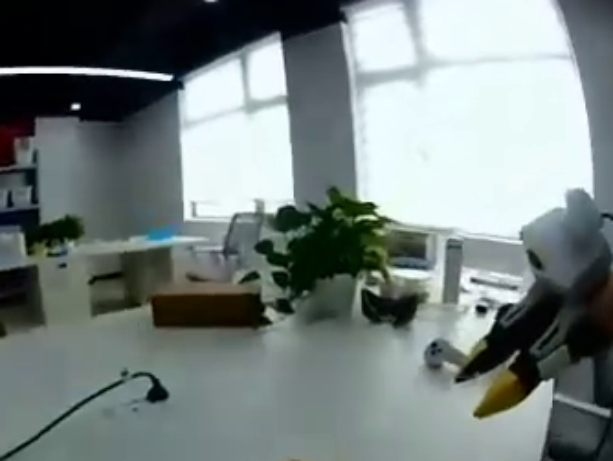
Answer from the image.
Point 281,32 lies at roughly 11.0 ft from the camera.
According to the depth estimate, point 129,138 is 18.2 ft from the camera.
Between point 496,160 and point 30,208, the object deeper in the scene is point 30,208.
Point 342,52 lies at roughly 9.7 ft from the camera.
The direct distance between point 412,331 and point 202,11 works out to 11.7 ft.
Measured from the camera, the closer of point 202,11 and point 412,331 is point 412,331.
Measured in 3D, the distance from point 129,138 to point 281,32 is 11.1 ft.
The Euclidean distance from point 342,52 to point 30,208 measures 15.1 ft.
